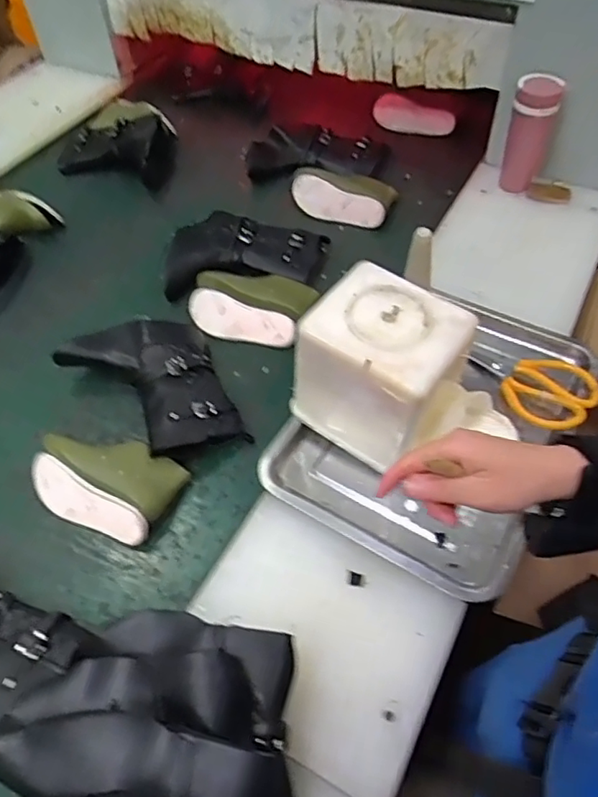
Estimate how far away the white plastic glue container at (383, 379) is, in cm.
64.2
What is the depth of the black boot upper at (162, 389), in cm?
77.2
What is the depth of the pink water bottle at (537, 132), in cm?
95.8
